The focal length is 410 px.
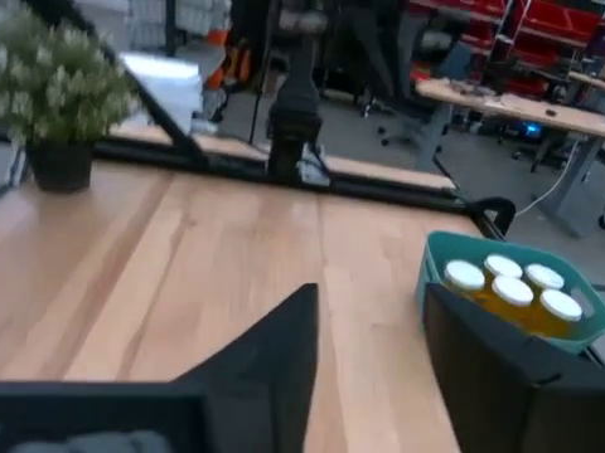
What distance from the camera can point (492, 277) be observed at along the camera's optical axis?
0.478m

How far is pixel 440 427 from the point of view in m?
0.362

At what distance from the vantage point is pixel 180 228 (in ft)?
1.827

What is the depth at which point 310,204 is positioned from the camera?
2.241 feet

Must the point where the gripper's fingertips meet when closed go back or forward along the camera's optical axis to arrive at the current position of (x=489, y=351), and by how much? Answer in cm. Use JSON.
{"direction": "back", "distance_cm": 4.1}

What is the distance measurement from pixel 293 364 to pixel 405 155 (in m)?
3.640

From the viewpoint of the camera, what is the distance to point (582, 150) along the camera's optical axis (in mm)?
2856

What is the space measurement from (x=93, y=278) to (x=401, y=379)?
0.339m

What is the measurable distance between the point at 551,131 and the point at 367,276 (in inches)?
154.82

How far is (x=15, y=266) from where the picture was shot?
1.463ft

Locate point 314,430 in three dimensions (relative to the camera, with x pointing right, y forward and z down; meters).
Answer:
(0.010, 0.340, 0.172)

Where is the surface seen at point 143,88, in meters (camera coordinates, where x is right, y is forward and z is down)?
(-0.235, 0.621, -0.204)

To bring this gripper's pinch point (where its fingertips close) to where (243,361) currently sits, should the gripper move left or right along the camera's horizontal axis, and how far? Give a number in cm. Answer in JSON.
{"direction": "left", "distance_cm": 2.8}

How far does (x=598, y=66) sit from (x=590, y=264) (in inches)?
88.32

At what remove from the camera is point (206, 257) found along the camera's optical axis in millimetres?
513

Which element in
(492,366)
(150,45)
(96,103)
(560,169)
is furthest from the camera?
(560,169)

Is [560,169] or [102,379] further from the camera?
[560,169]

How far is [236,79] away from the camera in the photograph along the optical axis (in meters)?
3.646

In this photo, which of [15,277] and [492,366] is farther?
[15,277]

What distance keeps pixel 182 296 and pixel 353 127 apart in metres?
3.696

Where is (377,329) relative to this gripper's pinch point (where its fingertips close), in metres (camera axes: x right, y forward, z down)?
(0.067, 0.349, 0.097)

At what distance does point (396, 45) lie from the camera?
339 mm

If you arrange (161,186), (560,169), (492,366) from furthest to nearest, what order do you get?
(560,169), (161,186), (492,366)

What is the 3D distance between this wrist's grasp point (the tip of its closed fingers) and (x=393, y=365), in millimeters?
341

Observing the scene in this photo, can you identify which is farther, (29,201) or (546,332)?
(29,201)

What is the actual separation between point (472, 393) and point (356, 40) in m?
0.320

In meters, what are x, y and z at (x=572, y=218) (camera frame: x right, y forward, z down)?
(2.120, 3.040, -0.065)
